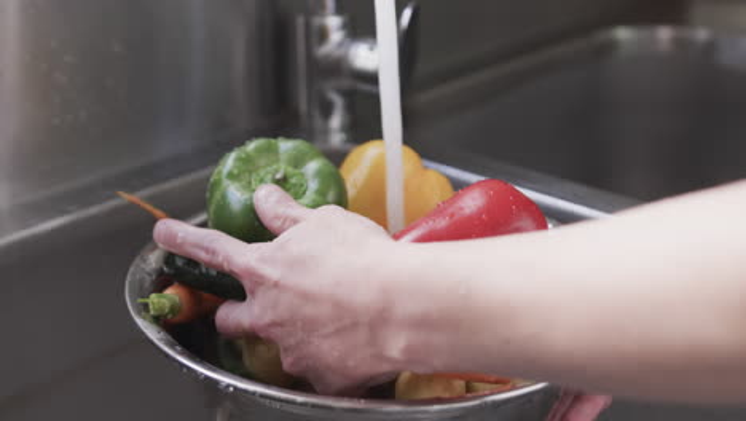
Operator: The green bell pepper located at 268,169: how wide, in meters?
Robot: 0.080
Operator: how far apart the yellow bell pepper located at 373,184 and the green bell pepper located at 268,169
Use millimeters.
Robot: 84
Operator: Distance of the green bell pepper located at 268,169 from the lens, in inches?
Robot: 34.8
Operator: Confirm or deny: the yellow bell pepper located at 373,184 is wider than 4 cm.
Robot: yes
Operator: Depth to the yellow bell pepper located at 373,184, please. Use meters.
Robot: 0.937
